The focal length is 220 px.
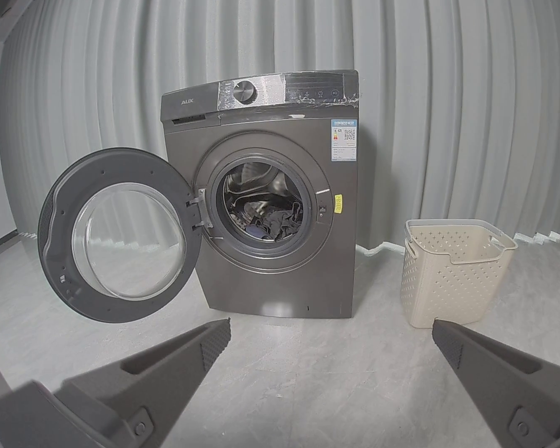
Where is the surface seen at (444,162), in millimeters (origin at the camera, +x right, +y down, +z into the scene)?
(880, -337, 926)

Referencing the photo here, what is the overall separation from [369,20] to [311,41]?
30.8 centimetres

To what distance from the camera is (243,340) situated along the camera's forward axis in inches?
30.28

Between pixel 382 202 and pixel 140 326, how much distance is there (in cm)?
133.1

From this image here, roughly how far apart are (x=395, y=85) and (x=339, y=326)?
117.5 cm

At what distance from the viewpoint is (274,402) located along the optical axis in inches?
21.20

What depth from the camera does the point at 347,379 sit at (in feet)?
1.855

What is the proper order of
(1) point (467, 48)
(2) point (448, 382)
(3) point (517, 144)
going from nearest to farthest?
1. (2) point (448, 382)
2. (1) point (467, 48)
3. (3) point (517, 144)

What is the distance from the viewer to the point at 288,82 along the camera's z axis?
0.498m

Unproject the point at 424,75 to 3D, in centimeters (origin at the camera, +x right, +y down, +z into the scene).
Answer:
(68.6, -74.6, 77.5)

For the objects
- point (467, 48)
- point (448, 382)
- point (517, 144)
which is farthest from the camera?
point (517, 144)

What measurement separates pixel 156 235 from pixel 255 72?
1.230 metres

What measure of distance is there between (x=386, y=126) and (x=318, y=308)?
0.922 metres

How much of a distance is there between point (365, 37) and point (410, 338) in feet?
4.445

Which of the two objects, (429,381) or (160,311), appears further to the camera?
(160,311)

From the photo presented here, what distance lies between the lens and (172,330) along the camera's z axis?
0.833 m

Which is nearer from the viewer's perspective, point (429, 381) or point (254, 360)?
point (429, 381)

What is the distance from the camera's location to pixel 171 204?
61.2 centimetres

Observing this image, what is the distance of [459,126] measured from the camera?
837 millimetres

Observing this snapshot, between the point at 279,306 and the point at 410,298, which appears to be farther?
the point at 279,306

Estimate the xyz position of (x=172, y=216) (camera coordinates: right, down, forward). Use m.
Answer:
(-0.307, -0.020, 0.603)

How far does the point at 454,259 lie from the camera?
74.4cm

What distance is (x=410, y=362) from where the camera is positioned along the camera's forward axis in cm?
55.6
